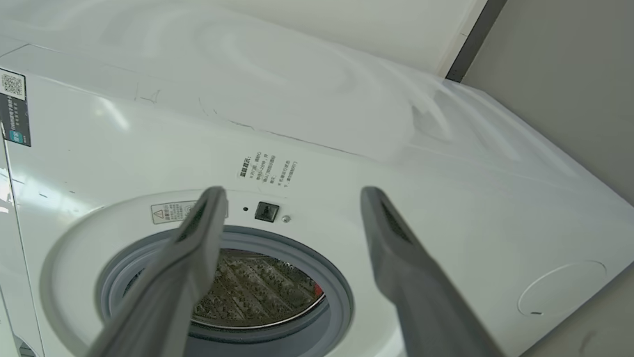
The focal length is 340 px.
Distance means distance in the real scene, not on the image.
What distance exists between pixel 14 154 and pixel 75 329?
302 millimetres

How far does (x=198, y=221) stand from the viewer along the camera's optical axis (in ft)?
0.31

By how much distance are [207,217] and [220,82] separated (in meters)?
0.28

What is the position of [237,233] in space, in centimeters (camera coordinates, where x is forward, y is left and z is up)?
(37.5, 8.9, -6.1)

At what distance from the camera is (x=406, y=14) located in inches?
32.17

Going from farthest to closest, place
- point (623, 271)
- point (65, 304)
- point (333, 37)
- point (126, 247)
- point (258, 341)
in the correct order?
point (333, 37) > point (258, 341) > point (623, 271) > point (65, 304) > point (126, 247)

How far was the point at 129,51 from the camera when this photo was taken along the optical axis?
0.33m

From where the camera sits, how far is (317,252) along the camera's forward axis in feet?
1.33

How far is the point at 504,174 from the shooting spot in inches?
15.80

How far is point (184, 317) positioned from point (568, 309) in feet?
1.89

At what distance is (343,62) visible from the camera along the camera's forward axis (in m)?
0.62

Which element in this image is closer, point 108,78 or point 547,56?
point 108,78

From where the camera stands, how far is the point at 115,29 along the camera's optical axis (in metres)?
0.37

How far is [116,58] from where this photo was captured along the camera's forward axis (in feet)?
1.00

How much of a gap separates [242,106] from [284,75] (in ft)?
0.46

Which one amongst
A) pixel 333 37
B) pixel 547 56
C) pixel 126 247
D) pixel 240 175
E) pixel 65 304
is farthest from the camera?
pixel 333 37

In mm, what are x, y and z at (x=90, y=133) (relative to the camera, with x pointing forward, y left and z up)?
(271, 190, 38)

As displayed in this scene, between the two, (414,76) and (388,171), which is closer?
(388,171)

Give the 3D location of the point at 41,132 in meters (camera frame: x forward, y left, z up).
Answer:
(0.267, 0.232, 0.039)

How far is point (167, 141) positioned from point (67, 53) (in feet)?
0.40

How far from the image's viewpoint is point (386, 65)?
73.1 centimetres

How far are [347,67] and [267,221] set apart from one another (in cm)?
34.8

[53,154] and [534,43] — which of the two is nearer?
[53,154]
